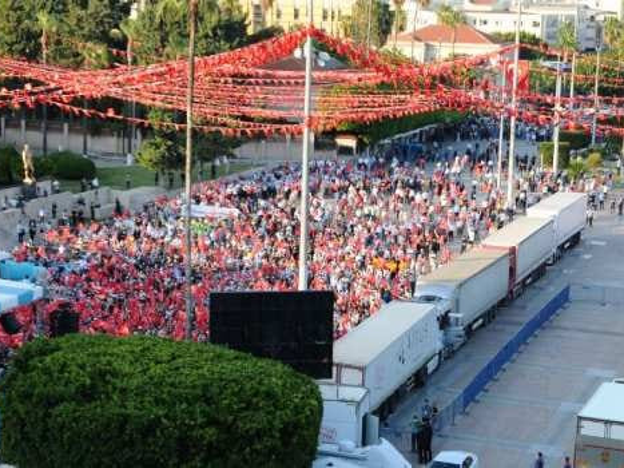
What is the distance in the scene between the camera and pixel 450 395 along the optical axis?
36440 mm

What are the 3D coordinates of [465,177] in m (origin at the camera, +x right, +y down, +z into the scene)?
(8.49, -3.14, 78.30)

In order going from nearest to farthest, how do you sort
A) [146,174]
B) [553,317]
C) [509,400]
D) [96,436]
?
[96,436]
[509,400]
[553,317]
[146,174]

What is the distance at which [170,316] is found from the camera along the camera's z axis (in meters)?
38.1

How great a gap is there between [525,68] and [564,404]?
3727cm

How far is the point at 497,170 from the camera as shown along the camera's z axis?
244 feet

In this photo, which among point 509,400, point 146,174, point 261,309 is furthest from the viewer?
point 146,174

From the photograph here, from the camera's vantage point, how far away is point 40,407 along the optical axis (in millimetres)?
23170

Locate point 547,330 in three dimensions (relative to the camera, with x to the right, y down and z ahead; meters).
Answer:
(7.33, 3.02, 44.28)

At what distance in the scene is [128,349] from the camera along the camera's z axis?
24881 millimetres

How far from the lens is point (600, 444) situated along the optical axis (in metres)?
28.4

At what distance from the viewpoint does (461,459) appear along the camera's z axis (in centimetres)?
2806

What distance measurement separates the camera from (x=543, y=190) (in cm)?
7321

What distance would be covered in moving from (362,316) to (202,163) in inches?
1293

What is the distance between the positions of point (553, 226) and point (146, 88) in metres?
17.9

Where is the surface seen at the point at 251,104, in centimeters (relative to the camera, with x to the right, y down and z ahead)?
(-305, -655, 7163)

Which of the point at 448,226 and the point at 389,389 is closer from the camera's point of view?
the point at 389,389

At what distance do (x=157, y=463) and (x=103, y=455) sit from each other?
35.5 inches

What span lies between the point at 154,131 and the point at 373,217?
19.1m

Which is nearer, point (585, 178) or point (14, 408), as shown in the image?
point (14, 408)

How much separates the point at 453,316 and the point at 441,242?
15.5 metres

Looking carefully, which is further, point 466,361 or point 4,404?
point 466,361

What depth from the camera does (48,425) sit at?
23034mm
